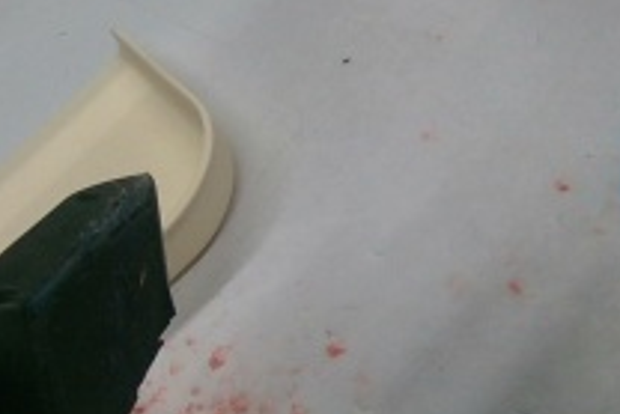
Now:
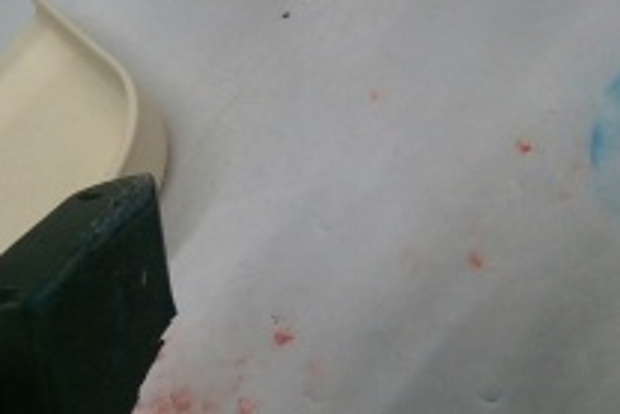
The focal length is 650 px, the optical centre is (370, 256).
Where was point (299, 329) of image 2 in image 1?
[350, 343]
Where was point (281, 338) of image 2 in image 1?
[334, 351]
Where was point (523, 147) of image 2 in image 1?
[561, 186]
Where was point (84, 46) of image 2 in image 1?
[165, 82]
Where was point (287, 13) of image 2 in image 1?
[347, 59]
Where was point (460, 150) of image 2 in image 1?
[503, 187]
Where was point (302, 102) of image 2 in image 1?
[359, 139]
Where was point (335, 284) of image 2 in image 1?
[384, 304]
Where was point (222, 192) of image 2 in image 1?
[282, 217]
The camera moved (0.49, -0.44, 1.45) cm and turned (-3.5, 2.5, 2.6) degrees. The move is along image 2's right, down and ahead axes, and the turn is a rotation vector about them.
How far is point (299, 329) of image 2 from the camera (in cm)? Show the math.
Same point in image 1: (350, 343)
Lens distortion: small
Corrected for the turn = (350, 343) rotated by (3.5, -2.5, -2.6) degrees = (325, 304)
Shift in x = 325 - 299 = 26 px
Pixels from centre = 325 - 370 = -45 px
Depth = (focal length * move right - pixels from centre * move ahead) / shift = (650 * 0.49 - (-45) * 1.45) / 26 = (318.5 - (-65.25)) / 26 = 383.75 / 26 = 14.8 cm
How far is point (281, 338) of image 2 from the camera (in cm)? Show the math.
Same point in image 1: (334, 351)
Lens distortion: small
Corrected for the turn = (334, 351) rotated by (3.5, -2.5, -2.6) degrees = (309, 313)
Shift in x = 309 - 281 = 28 px
Pixels from centre = 309 - 370 = -61 px
Depth = (focal length * move right - pixels from centre * move ahead) / shift = (650 * 0.49 - (-61) * 1.45) / 28 = (318.5 - (-88.45)) / 28 = 406.95 / 28 = 14.5 cm
